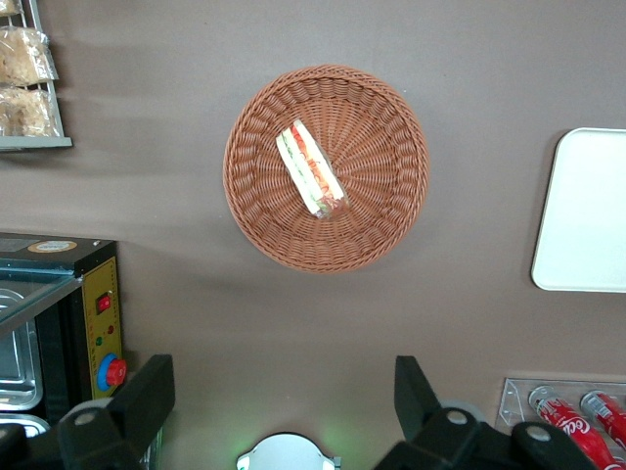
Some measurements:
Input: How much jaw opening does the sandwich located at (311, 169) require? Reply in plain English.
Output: Looks like 2.1 inches.
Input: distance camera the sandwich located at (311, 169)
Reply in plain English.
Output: Around 19.6 inches.
